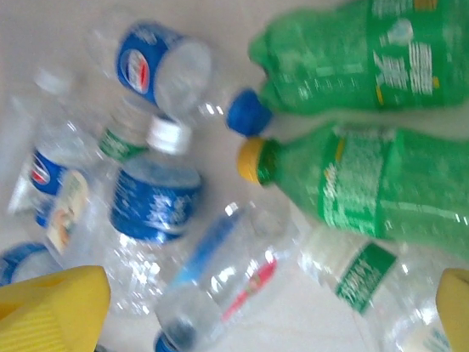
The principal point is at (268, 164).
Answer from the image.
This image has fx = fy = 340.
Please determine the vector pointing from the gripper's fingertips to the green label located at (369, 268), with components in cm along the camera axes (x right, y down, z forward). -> (5.6, 2.6, 9.6)
